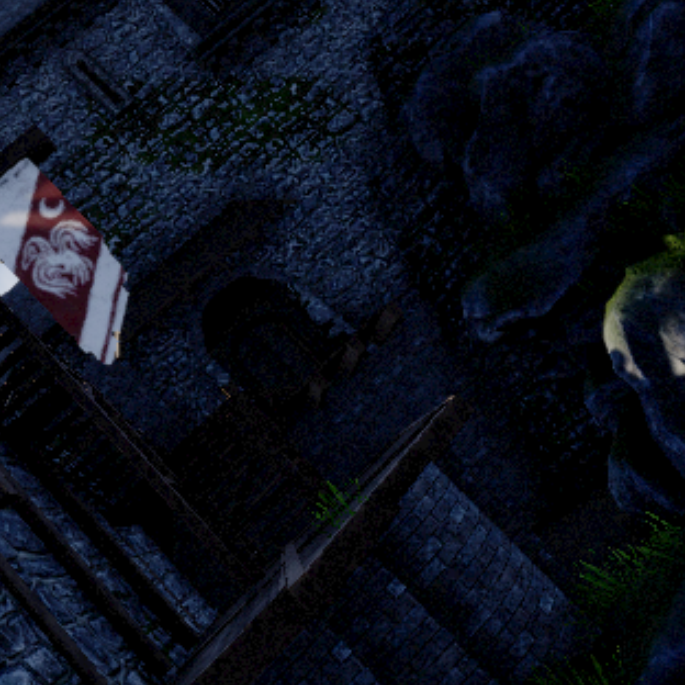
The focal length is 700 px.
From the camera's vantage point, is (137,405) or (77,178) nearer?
(137,405)

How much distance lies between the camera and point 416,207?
19656 millimetres

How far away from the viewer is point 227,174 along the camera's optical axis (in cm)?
2000

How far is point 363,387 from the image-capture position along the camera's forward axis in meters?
18.7

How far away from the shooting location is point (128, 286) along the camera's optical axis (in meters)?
19.0

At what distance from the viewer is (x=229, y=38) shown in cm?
2056

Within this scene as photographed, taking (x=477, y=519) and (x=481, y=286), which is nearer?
(x=477, y=519)

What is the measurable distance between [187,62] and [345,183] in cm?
613

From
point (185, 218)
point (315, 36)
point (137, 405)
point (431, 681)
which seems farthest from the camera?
point (315, 36)

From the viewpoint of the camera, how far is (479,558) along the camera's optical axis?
8946 millimetres

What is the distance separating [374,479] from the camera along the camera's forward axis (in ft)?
36.7

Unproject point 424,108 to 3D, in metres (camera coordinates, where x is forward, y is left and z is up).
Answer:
(18.40, -2.04, 6.01)

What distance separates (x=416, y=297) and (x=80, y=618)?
13090 millimetres

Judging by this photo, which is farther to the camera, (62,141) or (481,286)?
(62,141)

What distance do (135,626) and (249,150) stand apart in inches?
564

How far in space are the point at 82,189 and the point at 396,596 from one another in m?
15.7

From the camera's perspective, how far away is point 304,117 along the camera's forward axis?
67.7ft

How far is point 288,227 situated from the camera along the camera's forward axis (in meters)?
19.8

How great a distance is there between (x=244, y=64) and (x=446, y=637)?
697 inches

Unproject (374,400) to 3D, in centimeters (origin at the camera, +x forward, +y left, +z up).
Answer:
(1868, -77, -153)

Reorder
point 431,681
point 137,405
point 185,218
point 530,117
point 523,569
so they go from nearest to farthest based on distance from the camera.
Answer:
1. point 431,681
2. point 523,569
3. point 530,117
4. point 137,405
5. point 185,218

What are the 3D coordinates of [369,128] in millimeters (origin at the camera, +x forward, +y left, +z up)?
(20728, -724, 6253)

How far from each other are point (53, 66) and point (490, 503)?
18115 mm
